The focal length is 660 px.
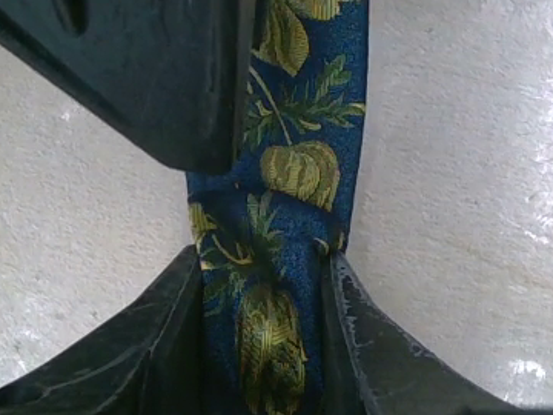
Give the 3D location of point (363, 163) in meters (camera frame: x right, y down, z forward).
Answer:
(0.021, -0.011, 0.157)

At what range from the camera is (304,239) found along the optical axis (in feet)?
0.47

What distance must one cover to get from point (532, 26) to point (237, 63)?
0.310 feet

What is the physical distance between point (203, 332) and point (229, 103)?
42 mm

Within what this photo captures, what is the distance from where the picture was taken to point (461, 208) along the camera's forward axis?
0.511 feet

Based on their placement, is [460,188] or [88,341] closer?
[88,341]

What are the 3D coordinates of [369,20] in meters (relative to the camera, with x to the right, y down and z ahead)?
(0.022, -0.045, 0.155)

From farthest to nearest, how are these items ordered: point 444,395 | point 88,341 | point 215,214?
point 215,214 → point 88,341 → point 444,395

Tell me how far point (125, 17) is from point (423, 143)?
0.292ft

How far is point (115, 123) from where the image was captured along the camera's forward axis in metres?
0.10

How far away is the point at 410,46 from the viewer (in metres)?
0.15

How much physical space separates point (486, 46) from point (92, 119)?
0.10 meters

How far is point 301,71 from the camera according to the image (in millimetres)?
150

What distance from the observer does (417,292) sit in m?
0.16

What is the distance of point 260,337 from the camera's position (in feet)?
0.43

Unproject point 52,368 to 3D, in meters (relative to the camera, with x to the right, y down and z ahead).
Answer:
(-0.028, 0.020, 0.086)

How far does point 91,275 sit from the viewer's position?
0.532 feet

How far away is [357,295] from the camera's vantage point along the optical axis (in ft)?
0.37

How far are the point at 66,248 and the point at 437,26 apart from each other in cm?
10.3

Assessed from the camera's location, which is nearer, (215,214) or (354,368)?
(354,368)

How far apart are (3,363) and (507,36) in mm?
144

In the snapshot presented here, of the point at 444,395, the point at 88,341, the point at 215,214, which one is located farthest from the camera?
the point at 215,214

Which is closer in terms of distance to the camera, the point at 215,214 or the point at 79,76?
the point at 79,76
